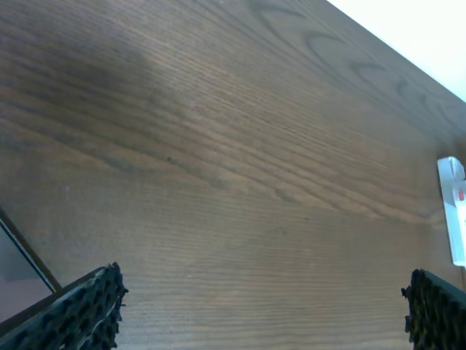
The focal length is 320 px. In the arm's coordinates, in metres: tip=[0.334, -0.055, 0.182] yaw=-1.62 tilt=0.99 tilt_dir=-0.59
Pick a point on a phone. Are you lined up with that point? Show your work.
Phone: pixel (8, 281)
Where the gripper would land if it went straight down: (114, 285)
Gap right in the picture ≈ -0.064 m
Gap up in the picture ≈ 0.002 m
Picture right, in the arm's axes = (cos(yaw), sin(yaw)) = (cos(-1.62), sin(-1.62)) = (-0.049, -0.999)
Picture up, in the arm's axes = (-sin(yaw), cos(yaw)) = (0.999, -0.049)
Move = gap right · picture right + gap up · picture up = -0.064 · (-0.049, -0.999) + 0.002 · (0.999, -0.049) = (0.005, 0.064) m
Target = tip + move = (0.334, -0.055) + (0.005, 0.064) = (0.339, 0.009) m
Length of the move = √(0.005² + 0.064²) = 0.064 m
Lined up (within 0.02 m)? 0.064 ≥ 0.02, so no
